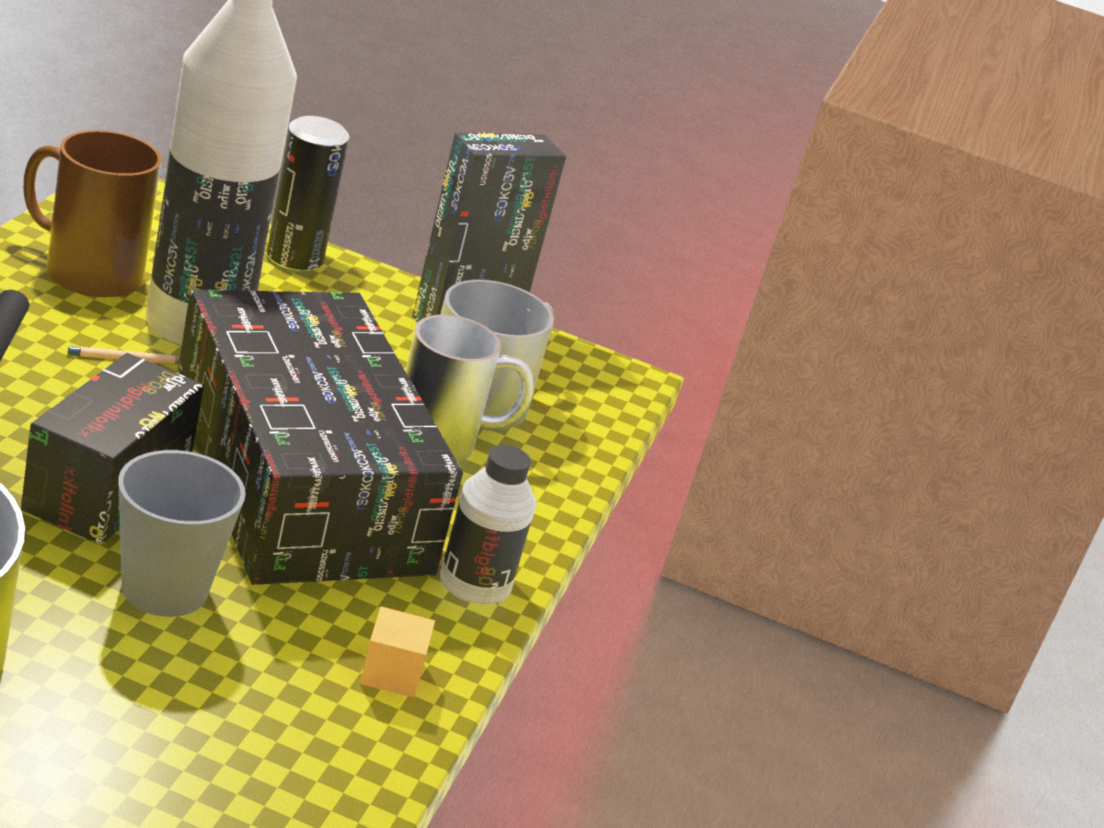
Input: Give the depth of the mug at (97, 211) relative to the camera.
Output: It's about 151 cm away.
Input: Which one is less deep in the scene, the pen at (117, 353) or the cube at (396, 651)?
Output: That would be the cube.
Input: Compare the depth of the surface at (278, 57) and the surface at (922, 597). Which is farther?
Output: the surface at (922, 597)
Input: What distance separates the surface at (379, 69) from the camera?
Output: I'd estimate 419 cm.
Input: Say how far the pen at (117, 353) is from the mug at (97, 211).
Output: About 13 cm.
